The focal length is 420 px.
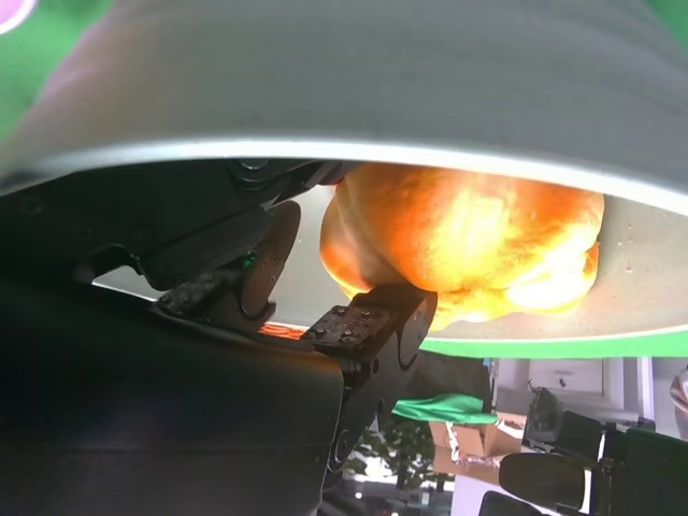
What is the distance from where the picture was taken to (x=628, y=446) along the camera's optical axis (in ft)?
0.674

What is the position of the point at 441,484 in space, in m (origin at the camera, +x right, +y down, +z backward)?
(0.889, 2.210, -4.024)

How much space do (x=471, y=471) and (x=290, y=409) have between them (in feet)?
7.606

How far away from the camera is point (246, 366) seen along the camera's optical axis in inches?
2.49

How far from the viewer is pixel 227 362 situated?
0.061 meters

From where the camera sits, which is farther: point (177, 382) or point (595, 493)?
point (595, 493)

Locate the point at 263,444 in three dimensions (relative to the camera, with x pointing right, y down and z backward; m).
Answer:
(-0.014, 0.030, -0.067)

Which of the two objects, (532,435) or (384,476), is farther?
(384,476)

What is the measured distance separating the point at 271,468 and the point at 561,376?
199.3 centimetres

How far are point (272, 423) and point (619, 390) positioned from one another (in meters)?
1.895

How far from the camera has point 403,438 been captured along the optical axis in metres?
3.807

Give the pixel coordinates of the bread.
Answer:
(461, 237)

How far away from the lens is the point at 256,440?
0.065m

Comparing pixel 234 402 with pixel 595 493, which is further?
pixel 595 493

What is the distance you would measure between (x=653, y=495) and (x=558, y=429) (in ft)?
0.144

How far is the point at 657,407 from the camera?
1.474 metres

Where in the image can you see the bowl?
(355, 97)

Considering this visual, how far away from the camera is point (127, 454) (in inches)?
2.03

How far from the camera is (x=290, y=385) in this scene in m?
0.069
